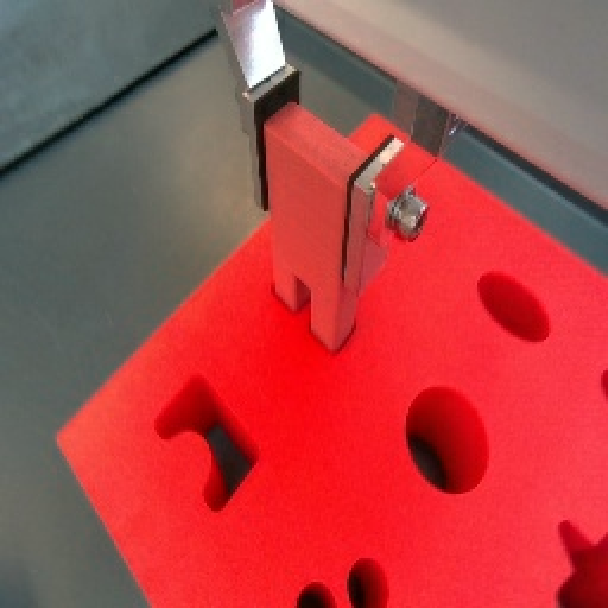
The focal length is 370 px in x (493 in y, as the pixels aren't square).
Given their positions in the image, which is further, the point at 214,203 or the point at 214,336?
the point at 214,203

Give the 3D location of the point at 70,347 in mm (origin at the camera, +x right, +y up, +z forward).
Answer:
(-141, -21, 229)

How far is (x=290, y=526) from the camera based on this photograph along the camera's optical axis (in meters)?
0.143

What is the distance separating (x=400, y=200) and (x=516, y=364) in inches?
4.21

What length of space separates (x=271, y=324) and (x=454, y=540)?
0.103 meters

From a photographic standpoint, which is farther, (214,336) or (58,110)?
(58,110)

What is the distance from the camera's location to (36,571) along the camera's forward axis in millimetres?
179

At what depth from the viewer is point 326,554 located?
0.139 meters

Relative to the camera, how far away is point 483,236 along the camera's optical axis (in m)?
0.206

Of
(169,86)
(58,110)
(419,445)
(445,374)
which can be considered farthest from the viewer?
(169,86)

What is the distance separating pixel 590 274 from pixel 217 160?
0.845ft

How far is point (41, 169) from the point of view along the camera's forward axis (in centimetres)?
29.5

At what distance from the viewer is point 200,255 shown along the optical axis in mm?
261

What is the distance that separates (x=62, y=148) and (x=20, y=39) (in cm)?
6.7

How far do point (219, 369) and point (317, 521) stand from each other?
0.214ft

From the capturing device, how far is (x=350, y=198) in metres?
0.119

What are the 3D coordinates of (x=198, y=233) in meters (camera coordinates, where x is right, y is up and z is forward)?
(-0.072, 0.038, 0.270)

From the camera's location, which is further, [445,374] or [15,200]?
[15,200]

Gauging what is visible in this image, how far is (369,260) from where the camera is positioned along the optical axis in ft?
0.431

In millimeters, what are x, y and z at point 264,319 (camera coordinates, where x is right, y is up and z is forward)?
(-16, -6, 182)

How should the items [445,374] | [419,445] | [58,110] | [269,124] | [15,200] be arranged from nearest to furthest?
[269,124] → [445,374] → [419,445] → [15,200] → [58,110]

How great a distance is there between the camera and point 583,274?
0.646 ft

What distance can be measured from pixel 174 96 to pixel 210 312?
0.223 meters
